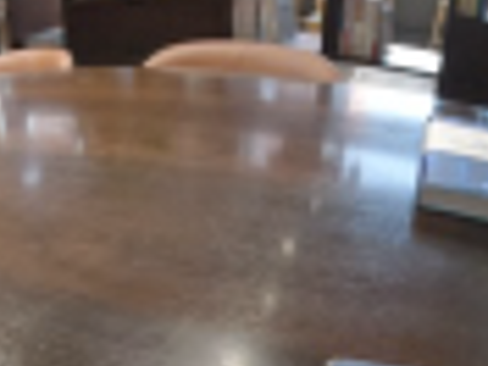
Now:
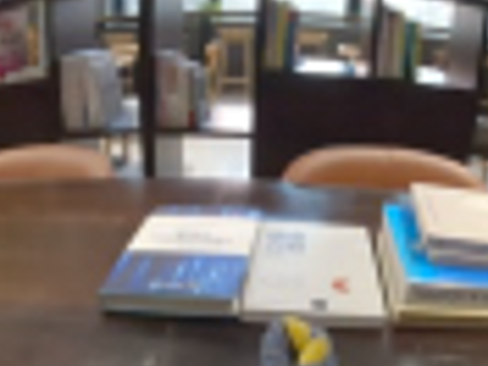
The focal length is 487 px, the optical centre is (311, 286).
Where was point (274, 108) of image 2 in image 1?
[463, 53]
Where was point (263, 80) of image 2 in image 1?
[455, 24]
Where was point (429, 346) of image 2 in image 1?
out of view
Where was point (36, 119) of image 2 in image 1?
[201, 29]
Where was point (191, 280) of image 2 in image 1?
out of view
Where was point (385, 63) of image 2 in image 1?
out of view
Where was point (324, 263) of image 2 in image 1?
out of view
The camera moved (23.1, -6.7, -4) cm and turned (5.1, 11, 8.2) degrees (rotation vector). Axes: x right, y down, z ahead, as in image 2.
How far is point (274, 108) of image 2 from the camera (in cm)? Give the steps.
Match in image 1: (463, 53)
Lens distortion: too large to triangulate
Depth ≈ 149.9 cm
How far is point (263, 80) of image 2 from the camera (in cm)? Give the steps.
Match in image 1: (455, 24)
Lens distortion: too large to triangulate
Depth ≈ 145.6 cm
